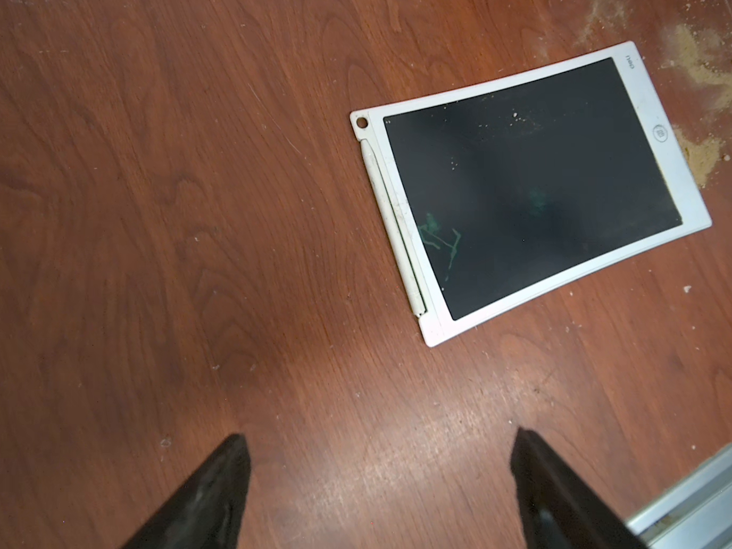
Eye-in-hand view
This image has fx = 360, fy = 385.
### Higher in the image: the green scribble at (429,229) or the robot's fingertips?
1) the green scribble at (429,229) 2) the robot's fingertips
1) the green scribble at (429,229)

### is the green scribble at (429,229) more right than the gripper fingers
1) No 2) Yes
2) Yes

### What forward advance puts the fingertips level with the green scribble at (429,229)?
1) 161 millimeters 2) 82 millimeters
1) 161 millimeters

